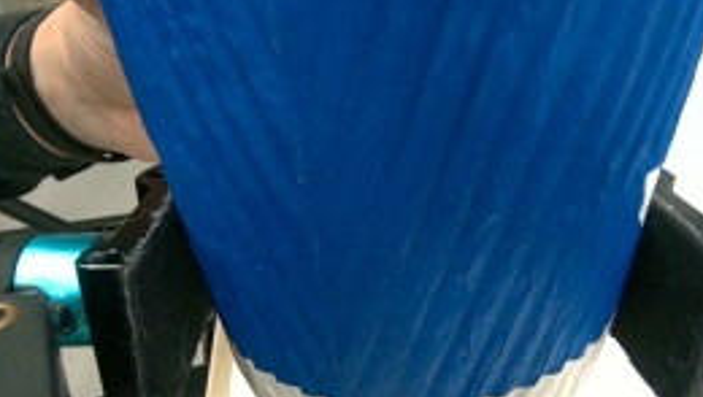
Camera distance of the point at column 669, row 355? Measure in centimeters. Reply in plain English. Judging by eye, the point at column 669, row 355 is 8.4 cm from the camera.
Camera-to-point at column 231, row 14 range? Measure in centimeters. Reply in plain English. The range from the camera to the point at column 231, row 14 is 6.3 cm.
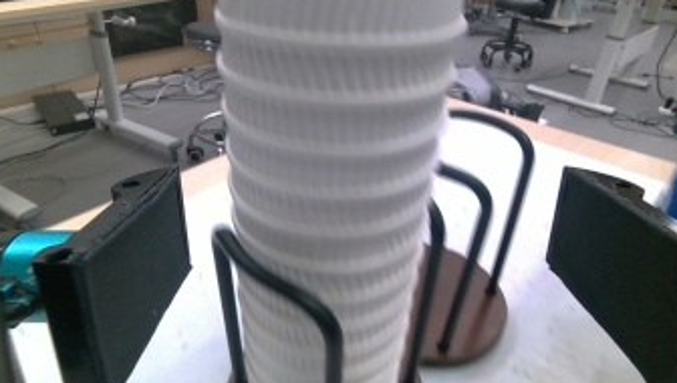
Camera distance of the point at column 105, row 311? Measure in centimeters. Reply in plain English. Judging by eye, the point at column 105, row 311 is 6.0 cm from the camera.
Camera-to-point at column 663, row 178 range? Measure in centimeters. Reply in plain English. The range from the camera to the point at column 663, row 178 is 51.4 cm.
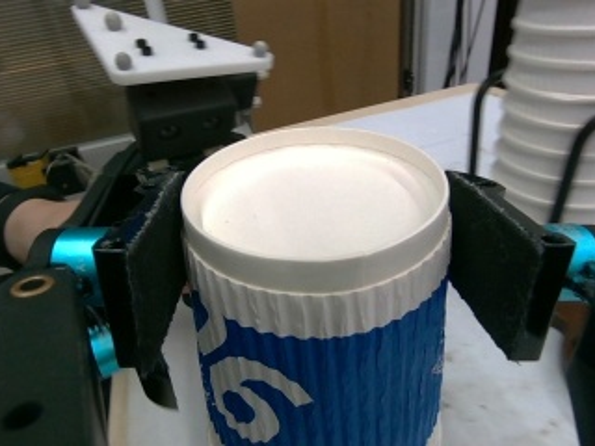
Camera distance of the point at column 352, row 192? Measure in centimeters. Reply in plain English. Judging by eye, the point at column 352, row 192 is 9.9 cm from the camera.
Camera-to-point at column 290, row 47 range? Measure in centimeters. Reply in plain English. The range from the camera to the point at column 290, row 47 is 175.9 cm.
